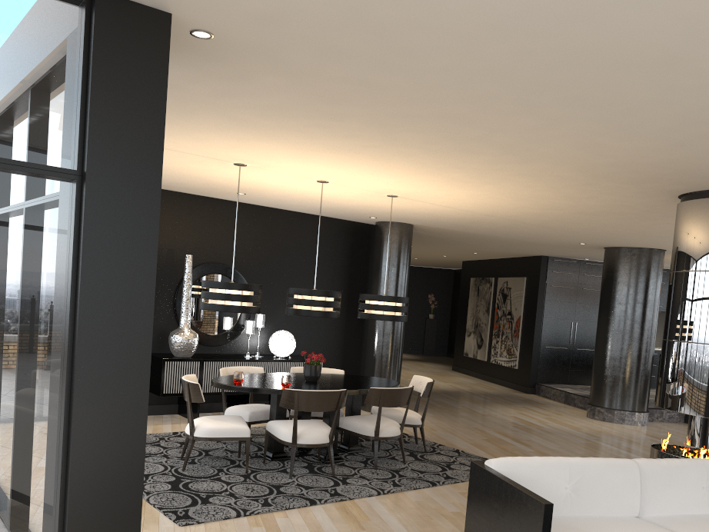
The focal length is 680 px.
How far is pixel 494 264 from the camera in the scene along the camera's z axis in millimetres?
15207

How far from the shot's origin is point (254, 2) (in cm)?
275

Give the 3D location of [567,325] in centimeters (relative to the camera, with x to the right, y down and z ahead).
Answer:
(425, 118, 1340)

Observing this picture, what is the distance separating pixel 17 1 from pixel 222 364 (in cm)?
582

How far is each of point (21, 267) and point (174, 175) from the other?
4.63m

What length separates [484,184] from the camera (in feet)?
20.4

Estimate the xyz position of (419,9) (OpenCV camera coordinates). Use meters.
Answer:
(0.25, -0.96, 2.68)

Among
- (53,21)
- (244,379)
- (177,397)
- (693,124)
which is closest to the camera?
(53,21)

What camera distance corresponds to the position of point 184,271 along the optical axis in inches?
317

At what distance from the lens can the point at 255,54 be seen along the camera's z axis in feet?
10.9

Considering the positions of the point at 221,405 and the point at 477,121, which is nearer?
the point at 477,121

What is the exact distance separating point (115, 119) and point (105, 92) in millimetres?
104

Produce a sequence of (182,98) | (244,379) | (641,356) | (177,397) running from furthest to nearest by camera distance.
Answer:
(641,356), (177,397), (244,379), (182,98)

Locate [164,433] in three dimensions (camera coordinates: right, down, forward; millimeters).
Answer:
(-2034, 1790, 7160)

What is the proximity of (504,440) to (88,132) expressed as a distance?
678 centimetres

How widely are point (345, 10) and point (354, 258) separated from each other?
7.36 meters

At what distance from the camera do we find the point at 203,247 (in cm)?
860

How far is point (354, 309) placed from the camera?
33.0 feet

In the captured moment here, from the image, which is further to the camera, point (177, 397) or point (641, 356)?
point (641, 356)

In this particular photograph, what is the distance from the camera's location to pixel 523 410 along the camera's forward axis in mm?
10962

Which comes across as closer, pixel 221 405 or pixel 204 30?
pixel 204 30

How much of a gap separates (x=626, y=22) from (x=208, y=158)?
13.6 feet

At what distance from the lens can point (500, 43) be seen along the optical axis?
293 centimetres
